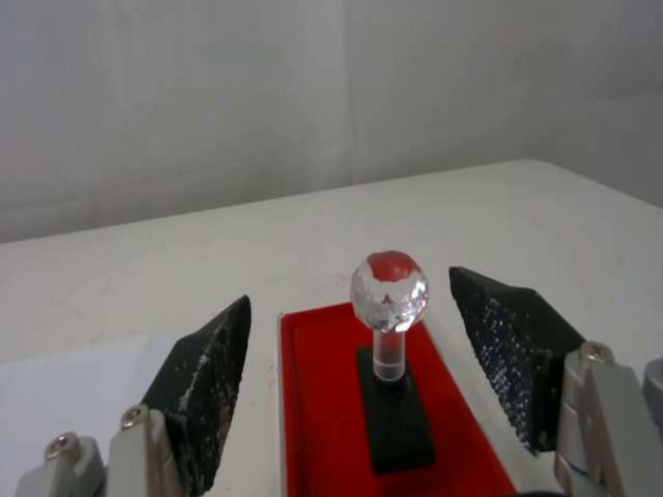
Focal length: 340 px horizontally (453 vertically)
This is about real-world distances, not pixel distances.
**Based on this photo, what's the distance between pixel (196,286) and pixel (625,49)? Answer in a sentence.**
It's about 23.7 in.

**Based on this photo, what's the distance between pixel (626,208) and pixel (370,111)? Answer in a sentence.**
It's about 11.4 in.

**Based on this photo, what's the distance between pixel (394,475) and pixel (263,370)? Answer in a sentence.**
It's about 4.0 in.

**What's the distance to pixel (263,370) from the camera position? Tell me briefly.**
8.4 in, roughly.

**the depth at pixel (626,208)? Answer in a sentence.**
It's 13.1 in away.

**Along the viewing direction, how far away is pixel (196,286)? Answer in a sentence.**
Its depth is about 11.4 in.

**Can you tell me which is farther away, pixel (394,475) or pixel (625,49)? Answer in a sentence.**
I think pixel (625,49).

